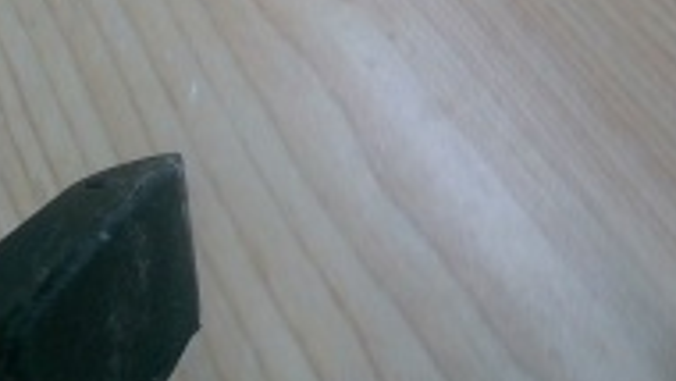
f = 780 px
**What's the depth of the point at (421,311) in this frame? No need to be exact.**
Approx. 14 cm

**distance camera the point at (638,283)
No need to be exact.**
Approx. 14 cm

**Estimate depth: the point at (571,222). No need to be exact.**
Approx. 14 cm

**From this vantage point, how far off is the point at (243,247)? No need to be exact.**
Approx. 15 cm

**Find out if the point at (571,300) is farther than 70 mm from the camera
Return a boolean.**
True

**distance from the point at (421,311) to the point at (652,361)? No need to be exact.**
Approx. 4 cm

